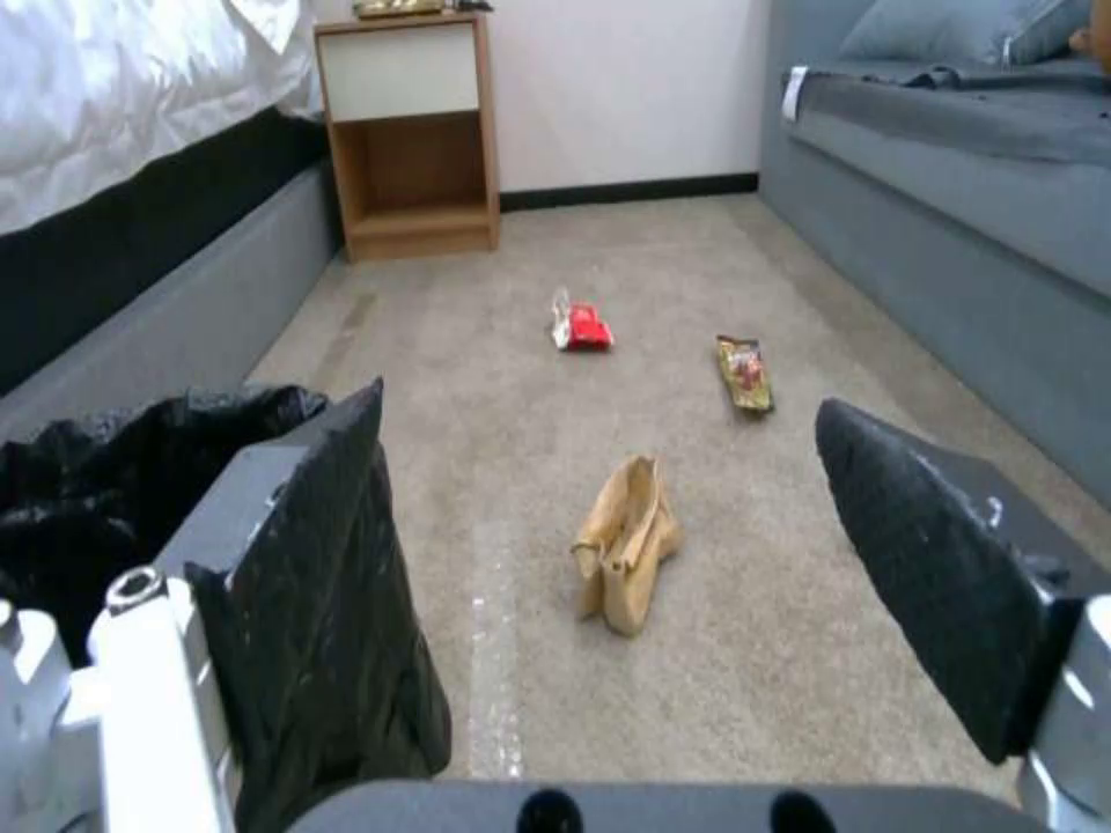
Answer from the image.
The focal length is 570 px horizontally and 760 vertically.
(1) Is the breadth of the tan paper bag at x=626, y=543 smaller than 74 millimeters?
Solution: no
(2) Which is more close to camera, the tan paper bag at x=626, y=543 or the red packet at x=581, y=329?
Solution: the tan paper bag
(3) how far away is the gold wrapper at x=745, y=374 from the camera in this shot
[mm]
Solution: 955 millimeters
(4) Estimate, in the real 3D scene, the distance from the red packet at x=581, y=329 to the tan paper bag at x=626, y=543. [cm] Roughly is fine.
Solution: 49 centimeters
